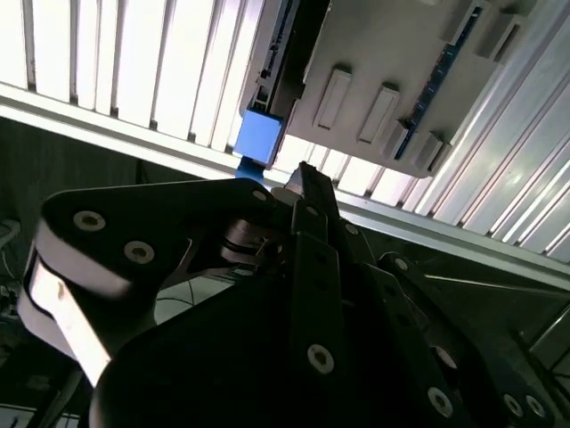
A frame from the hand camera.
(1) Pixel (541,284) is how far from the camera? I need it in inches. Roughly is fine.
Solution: 53 inches
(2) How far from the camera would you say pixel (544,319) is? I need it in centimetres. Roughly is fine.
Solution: 144 centimetres
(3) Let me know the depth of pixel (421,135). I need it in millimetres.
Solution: 338 millimetres
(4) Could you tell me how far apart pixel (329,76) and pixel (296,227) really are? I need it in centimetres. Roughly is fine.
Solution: 24 centimetres
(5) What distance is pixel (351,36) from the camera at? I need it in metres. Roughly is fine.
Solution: 0.29 metres
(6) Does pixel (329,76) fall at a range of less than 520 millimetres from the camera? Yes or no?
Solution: Yes
